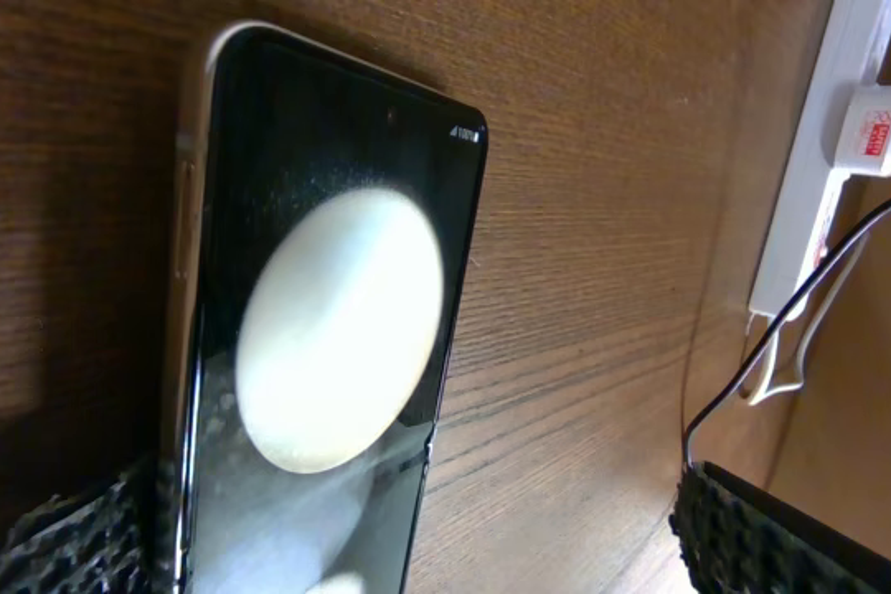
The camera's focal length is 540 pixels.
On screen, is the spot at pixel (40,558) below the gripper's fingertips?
yes

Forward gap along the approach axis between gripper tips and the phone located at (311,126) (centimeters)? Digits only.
1.4

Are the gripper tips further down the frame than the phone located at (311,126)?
yes

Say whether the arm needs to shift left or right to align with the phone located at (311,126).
left

